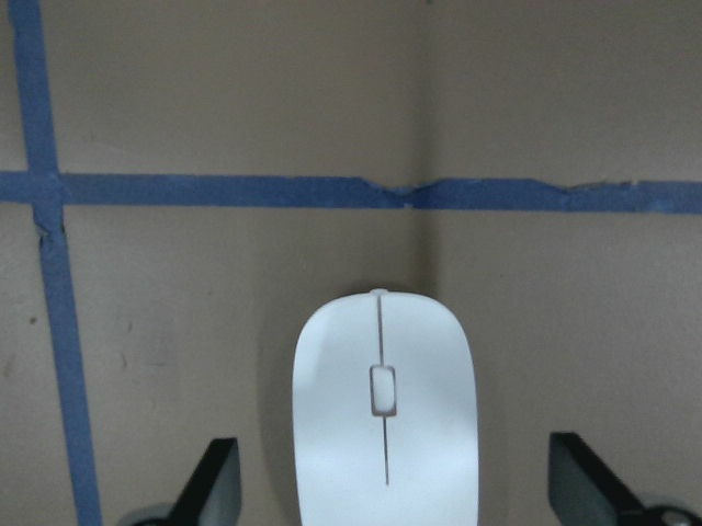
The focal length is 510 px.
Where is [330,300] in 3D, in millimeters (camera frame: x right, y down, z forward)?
(-8, 13, 171)

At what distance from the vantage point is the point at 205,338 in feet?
0.577

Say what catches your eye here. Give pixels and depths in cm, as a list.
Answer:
- mouse (384, 411): 15.6 cm

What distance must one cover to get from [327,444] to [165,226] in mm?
87

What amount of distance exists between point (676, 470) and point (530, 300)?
8.6cm

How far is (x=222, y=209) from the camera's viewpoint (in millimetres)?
165

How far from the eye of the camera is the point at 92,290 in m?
0.173

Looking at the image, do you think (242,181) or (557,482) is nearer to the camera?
(557,482)

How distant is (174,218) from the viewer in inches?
6.53

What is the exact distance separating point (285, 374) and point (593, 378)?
10.6 centimetres

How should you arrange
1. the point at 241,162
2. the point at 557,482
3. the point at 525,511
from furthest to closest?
the point at 525,511
the point at 241,162
the point at 557,482

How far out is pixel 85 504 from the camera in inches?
7.68

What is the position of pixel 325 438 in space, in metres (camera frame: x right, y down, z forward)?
(-0.009, 0.055, 0.158)

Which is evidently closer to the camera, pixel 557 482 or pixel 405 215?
pixel 557 482

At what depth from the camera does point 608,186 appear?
158mm

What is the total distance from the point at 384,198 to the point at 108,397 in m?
0.122

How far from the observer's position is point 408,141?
0.157 metres

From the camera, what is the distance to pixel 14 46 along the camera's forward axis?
0.507ft
